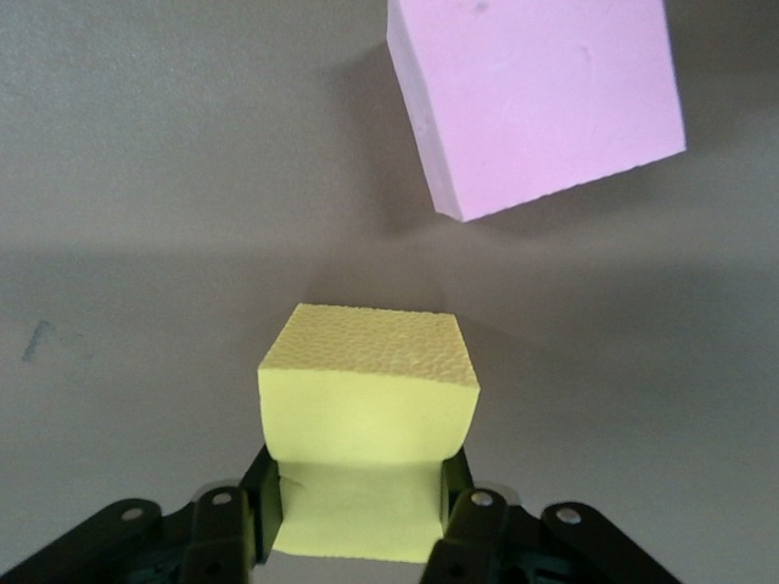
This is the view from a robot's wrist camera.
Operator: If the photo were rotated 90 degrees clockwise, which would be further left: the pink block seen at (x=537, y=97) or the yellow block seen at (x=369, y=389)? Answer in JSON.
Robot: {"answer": "the yellow block"}
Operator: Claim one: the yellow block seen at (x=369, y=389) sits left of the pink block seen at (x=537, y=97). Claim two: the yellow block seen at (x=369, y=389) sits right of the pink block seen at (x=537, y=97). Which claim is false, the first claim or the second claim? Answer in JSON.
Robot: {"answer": "the second claim"}
